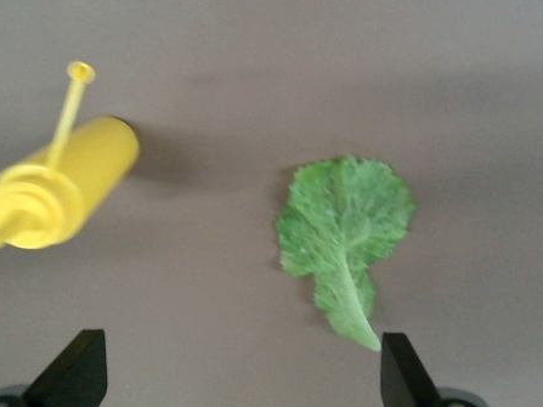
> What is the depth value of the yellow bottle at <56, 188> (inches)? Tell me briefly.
I'd estimate 9.7 inches.
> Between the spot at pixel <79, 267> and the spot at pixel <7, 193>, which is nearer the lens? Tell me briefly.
Looks like the spot at pixel <7, 193>.
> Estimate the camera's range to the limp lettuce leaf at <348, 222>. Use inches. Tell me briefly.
About 15.5 inches.
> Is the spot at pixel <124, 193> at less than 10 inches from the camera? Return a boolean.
false
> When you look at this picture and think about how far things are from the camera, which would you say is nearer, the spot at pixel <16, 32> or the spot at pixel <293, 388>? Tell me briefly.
I'd say the spot at pixel <16, 32>.
